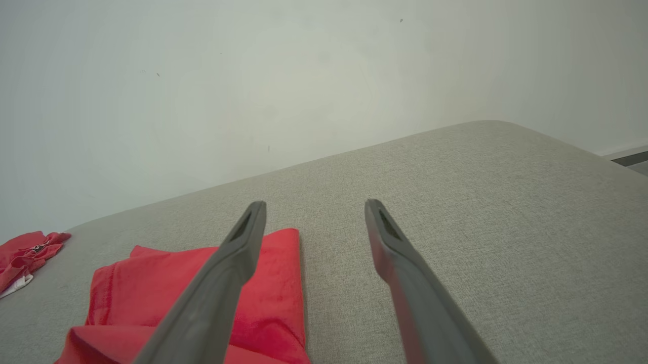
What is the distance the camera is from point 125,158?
0.661 metres

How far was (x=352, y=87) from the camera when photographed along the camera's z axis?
1.925 feet

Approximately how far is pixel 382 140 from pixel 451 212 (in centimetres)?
43.1

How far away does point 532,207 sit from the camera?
0.233 metres

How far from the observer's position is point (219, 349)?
6.1 cm

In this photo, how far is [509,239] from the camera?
21.0 centimetres

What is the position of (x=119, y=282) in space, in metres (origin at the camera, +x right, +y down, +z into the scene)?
(-0.210, 0.084, 0.245)

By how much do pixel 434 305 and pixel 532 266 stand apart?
0.589 feet

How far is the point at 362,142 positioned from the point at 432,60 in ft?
0.795

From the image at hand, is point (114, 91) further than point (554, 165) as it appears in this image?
Yes

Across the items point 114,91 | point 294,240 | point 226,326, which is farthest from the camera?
point 114,91

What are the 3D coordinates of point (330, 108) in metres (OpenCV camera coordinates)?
(0.014, -0.228, 0.608)

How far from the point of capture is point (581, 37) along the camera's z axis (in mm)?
531

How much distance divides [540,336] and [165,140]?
0.781 m

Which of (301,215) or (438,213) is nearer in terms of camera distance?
(438,213)

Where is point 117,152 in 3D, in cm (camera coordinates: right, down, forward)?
(-56.4, -13.0, 65.3)

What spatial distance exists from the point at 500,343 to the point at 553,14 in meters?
0.734

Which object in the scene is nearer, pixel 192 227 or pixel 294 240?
pixel 294 240

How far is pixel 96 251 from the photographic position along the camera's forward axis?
1.236ft

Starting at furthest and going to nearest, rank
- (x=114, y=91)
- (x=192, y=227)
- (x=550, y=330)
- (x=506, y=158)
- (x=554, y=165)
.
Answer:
(x=114, y=91) → (x=192, y=227) → (x=506, y=158) → (x=554, y=165) → (x=550, y=330)

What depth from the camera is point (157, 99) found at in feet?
1.941

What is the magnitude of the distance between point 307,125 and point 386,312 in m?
0.528

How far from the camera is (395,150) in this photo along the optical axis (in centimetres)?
42.5
